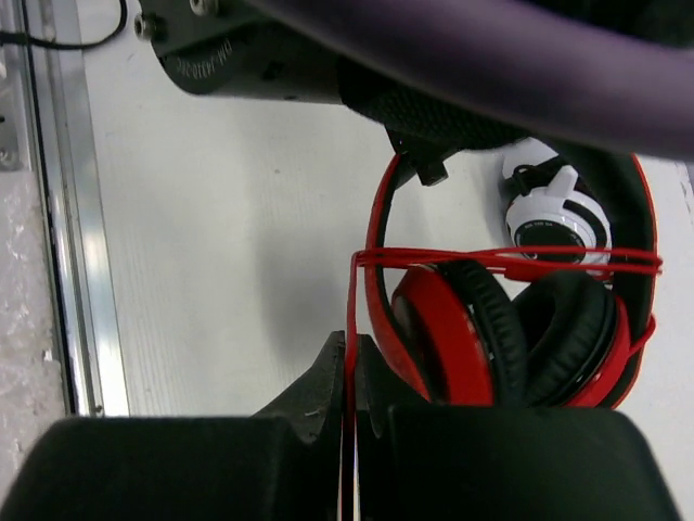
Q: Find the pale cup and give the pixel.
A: No pale cup in this image.
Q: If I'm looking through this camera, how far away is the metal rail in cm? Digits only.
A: 32.8
